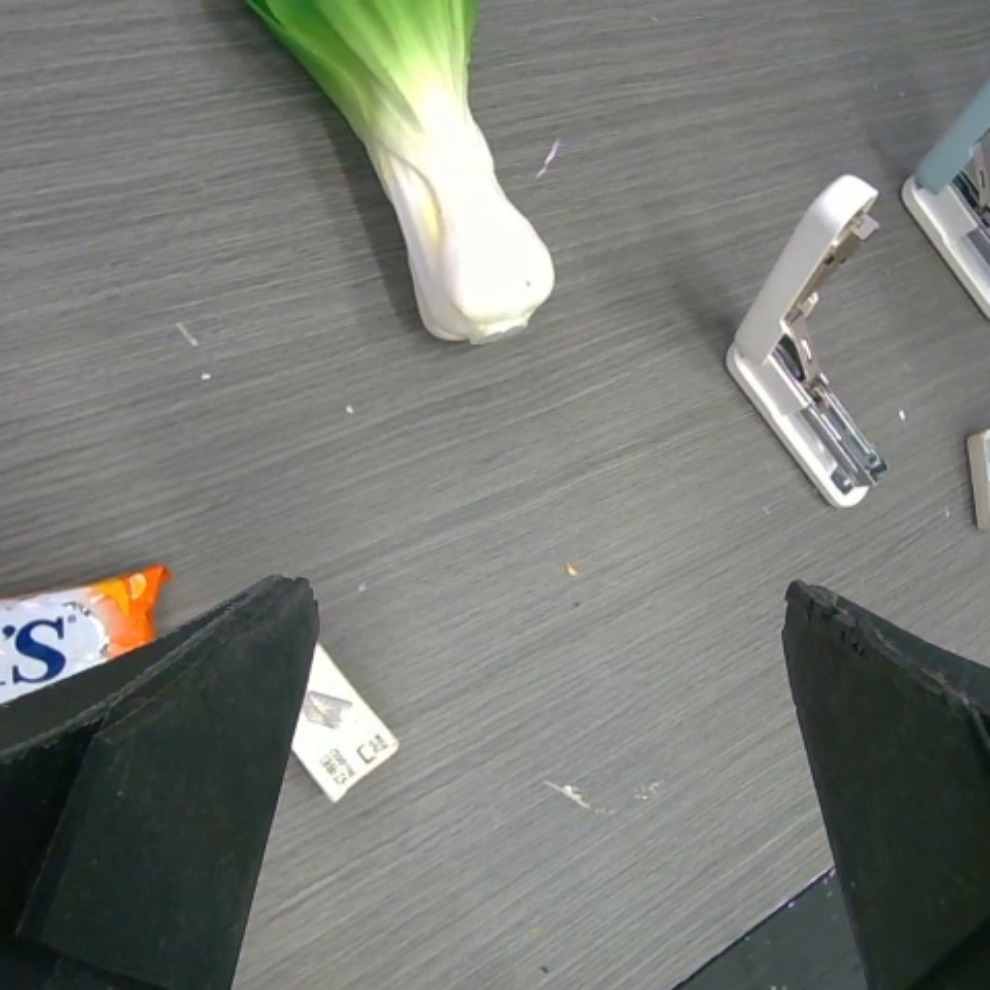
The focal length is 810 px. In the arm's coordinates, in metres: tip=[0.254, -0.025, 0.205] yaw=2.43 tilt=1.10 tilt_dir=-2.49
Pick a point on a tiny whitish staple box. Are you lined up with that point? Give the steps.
Tiny whitish staple box: pixel (341, 741)
Spot straight below the gripper: (372, 628)
Gap right in the picture ~ -0.012 m
Gap up in the picture ~ -0.042 m
Picture right, in the arm's axes = (cos(yaw), sin(yaw)) = (cos(2.43), sin(2.43)) = (-0.757, 0.653)
Picture up, in the arm's axes = (-sin(yaw), cos(yaw)) = (-0.653, -0.757)
Move = gap right * picture right + gap up * picture up = -0.012 * (-0.757, 0.653) + (-0.042) * (-0.653, -0.757) = (0.037, 0.024) m
Target = tip + move = (0.254, -0.025) + (0.037, 0.024) = (0.291, -0.001) m
Distance to move = sqrt(0.037**2 + 0.024**2) = 0.044 m
Lined up (within 0.02 m)? 0.044 >= 0.02, so no
